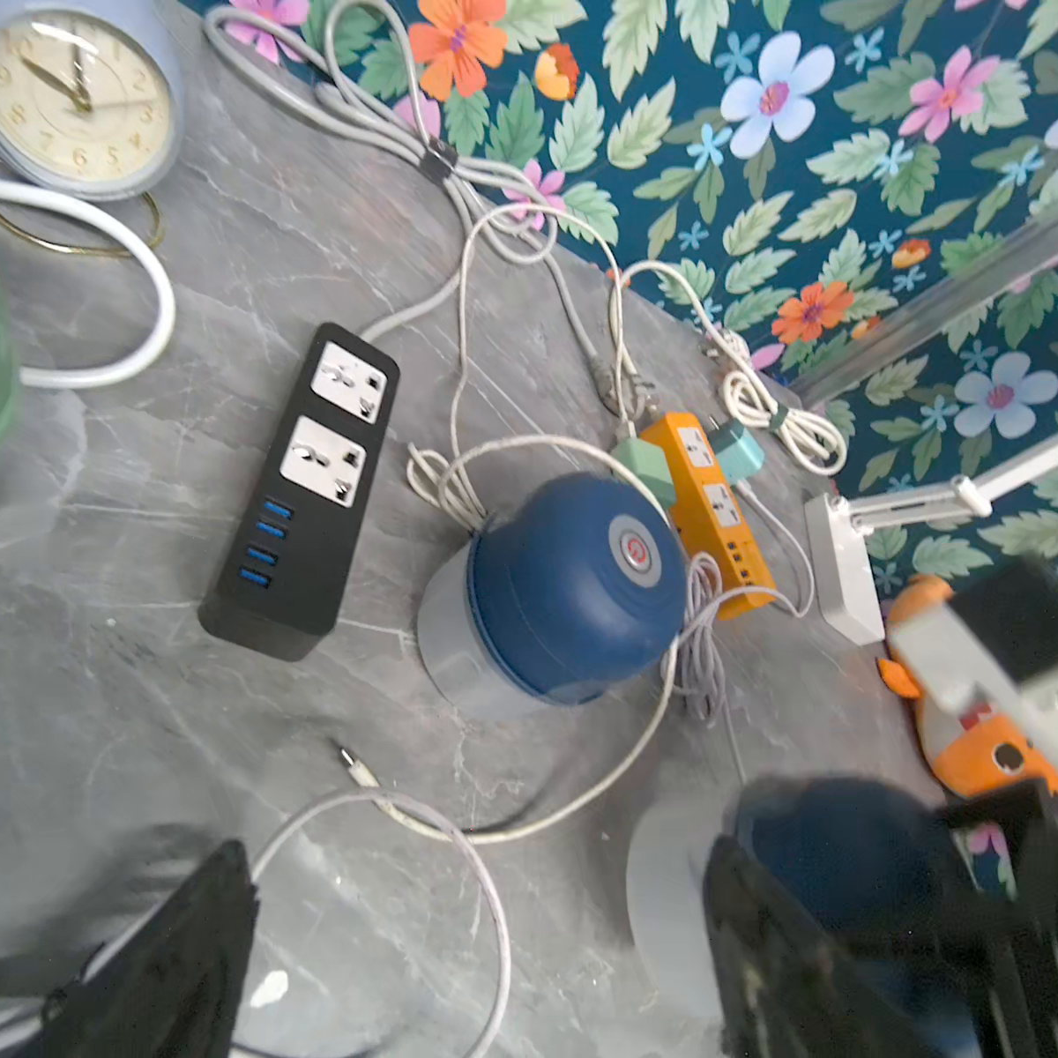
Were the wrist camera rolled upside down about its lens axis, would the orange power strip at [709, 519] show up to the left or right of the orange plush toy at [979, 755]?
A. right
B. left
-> A.
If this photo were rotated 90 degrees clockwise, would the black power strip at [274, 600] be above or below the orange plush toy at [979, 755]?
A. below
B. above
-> B.
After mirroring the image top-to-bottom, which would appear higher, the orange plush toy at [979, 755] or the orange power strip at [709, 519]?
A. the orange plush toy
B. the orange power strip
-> A.
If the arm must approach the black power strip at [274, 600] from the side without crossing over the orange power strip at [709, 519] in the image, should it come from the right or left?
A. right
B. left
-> B.
